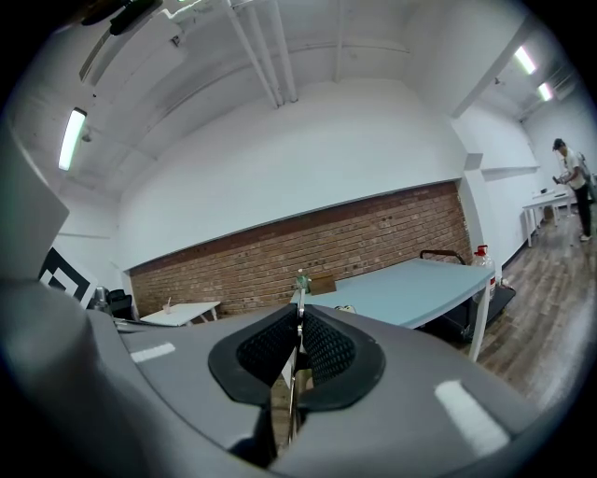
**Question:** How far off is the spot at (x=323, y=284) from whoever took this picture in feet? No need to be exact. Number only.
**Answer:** 3

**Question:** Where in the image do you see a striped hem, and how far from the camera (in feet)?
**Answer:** Not in this picture

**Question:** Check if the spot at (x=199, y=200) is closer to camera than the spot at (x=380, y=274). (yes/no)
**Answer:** No

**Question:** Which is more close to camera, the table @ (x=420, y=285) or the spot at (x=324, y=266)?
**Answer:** table @ (x=420, y=285)

